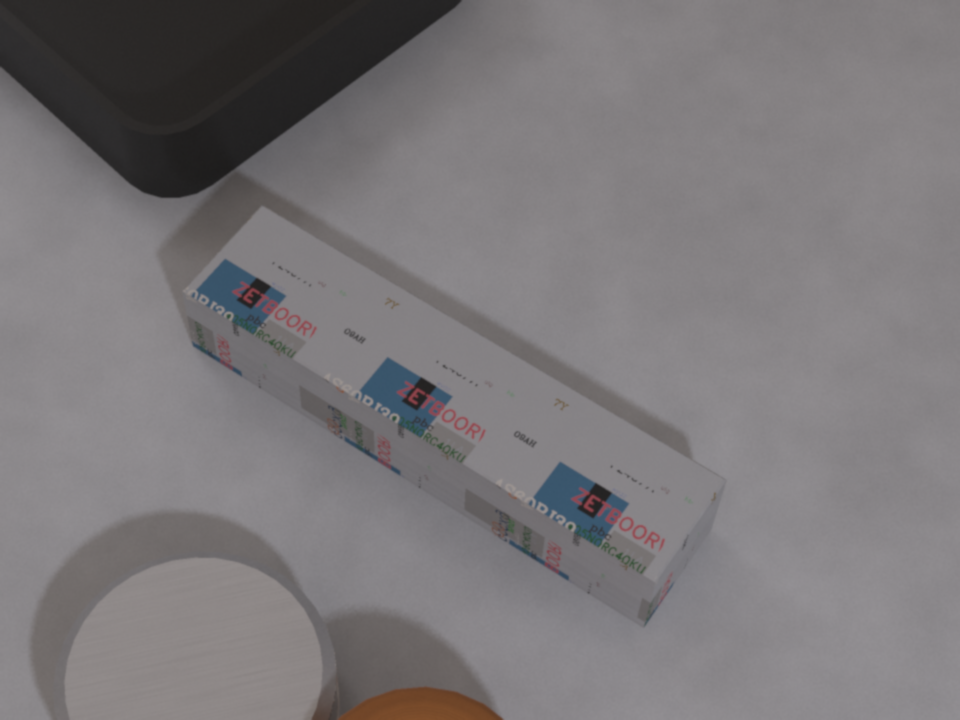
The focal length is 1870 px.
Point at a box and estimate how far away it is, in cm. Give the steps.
Pixel: (454, 413)
Edge pixels: (212, 258), (690, 557)
Size in pixels = sqrt((690 - 212)^2 + (557 - 258)^2) = 564 px
Actual size: about 19.0 cm
Distance = focal length * actual size / size in pixels = 1870 * 19.0 / 564 = 63.0 cm
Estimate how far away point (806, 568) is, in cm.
62.4
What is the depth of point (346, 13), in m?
0.695
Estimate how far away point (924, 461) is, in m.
0.647
